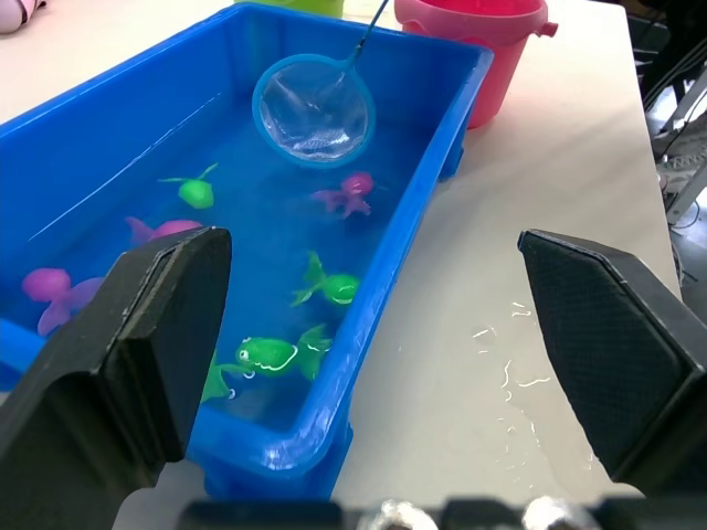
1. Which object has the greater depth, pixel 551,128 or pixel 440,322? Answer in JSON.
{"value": "pixel 551,128"}
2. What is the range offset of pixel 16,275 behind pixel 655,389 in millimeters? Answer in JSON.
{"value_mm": 140}
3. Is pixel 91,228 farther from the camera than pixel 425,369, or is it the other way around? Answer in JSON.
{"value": "pixel 91,228"}
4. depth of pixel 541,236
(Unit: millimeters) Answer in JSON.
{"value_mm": 92}
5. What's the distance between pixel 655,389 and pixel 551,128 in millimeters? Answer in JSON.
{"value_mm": 357}
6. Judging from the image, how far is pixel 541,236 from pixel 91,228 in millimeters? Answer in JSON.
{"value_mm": 227}
